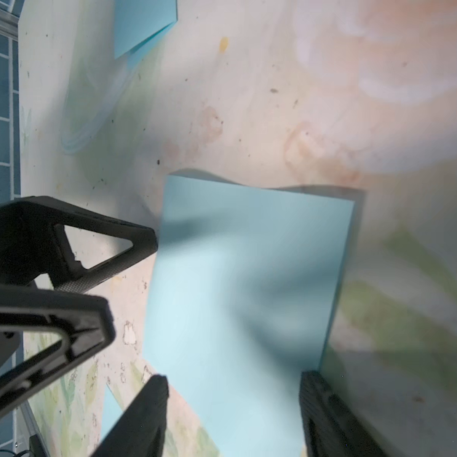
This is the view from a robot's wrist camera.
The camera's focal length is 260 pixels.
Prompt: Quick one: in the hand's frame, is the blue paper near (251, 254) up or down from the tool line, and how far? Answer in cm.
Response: 2.9 cm up

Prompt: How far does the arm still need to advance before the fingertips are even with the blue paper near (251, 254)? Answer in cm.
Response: 3.8 cm

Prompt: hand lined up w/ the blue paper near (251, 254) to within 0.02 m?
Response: no

